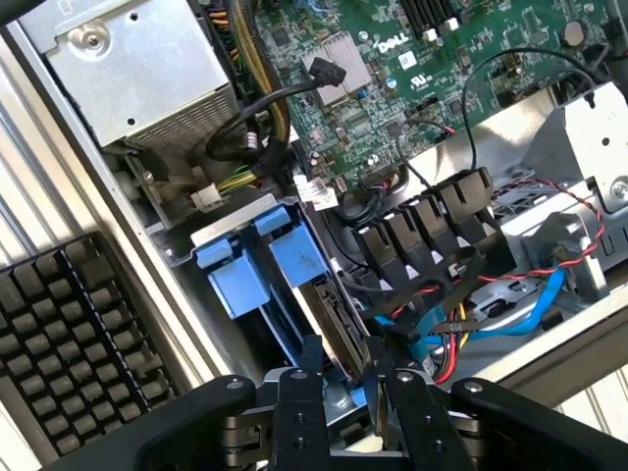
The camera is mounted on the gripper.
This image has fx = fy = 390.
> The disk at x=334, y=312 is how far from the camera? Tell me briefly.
Looks like 205 mm.
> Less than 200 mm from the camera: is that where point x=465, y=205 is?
no
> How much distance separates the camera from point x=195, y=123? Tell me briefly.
Its depth is about 203 mm.
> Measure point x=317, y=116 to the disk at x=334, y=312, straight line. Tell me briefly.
Approximately 183 mm.
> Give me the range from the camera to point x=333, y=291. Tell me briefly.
It's 203 mm away.
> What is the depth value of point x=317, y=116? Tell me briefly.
Approximately 321 mm.
